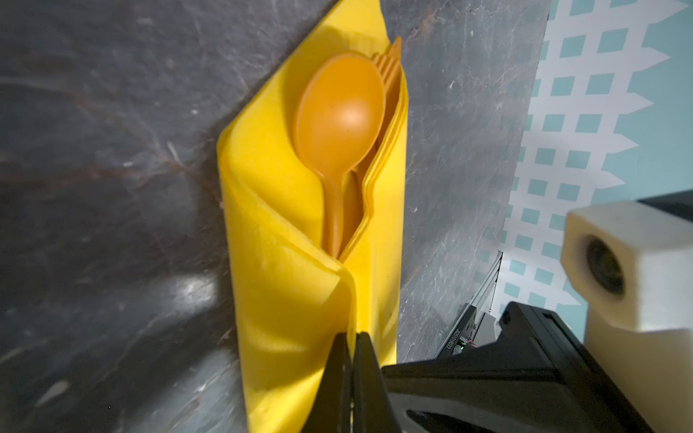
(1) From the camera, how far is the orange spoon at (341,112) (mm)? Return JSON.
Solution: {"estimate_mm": 90}
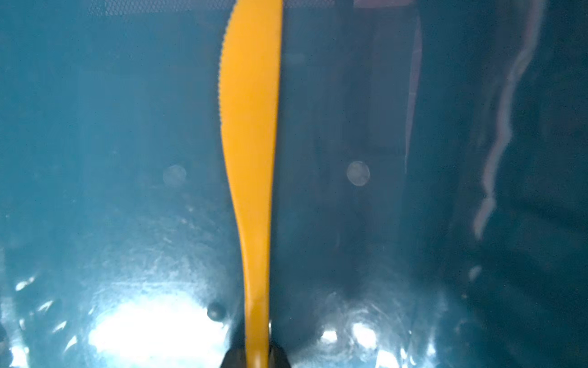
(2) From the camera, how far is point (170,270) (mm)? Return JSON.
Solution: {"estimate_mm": 82}
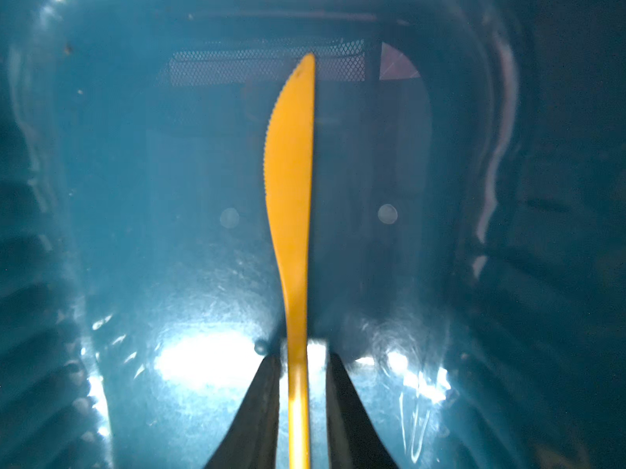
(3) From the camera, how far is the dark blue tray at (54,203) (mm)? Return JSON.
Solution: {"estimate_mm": 78}
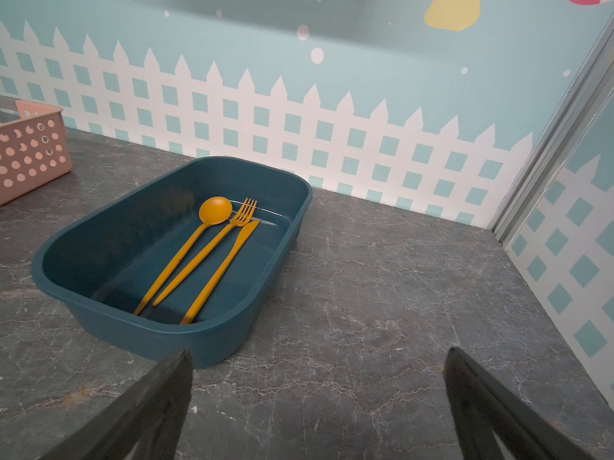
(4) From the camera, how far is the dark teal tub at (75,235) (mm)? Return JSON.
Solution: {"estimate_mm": 214}
